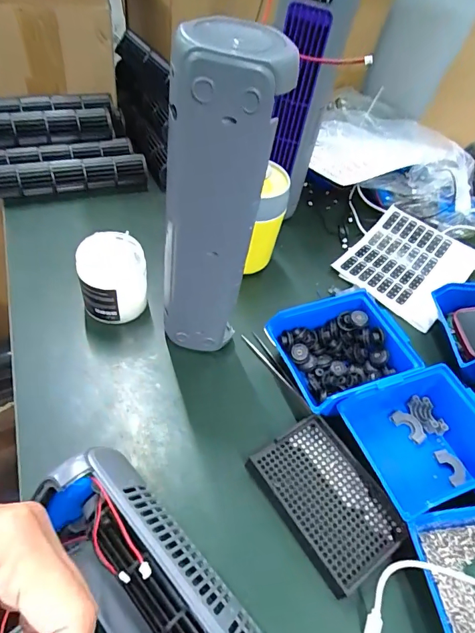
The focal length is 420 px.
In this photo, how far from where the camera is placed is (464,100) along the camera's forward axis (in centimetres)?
74.9

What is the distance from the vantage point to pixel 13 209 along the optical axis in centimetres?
60.5

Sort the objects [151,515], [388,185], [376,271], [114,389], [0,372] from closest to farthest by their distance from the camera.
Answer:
[151,515], [114,389], [376,271], [388,185], [0,372]

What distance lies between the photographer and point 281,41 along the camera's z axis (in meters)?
0.29

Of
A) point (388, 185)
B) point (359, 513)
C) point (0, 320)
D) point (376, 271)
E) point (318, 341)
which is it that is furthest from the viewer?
point (0, 320)

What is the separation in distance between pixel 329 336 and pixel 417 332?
0.15m

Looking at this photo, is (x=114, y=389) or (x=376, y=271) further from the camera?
(x=376, y=271)

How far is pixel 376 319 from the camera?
49.4cm

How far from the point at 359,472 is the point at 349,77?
886mm

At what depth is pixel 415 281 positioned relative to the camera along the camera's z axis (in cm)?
62.4

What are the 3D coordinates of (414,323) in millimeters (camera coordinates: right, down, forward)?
(237, 9, 564)

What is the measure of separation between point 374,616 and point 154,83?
0.89 meters

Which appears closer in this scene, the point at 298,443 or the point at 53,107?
the point at 298,443

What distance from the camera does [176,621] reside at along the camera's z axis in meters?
0.28

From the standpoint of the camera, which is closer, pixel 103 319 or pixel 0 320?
pixel 103 319

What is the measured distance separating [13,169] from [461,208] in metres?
0.69

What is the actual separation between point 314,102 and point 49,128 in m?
0.40

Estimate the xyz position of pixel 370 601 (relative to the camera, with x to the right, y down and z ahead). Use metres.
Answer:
(0.107, 0.229, 0.338)

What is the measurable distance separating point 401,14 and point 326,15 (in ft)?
1.56

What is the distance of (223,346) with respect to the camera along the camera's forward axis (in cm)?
50.6

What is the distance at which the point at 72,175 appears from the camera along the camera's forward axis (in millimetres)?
627

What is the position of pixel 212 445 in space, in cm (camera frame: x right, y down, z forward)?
(-2.5, 12.9, 42.3)

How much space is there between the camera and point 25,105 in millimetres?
622
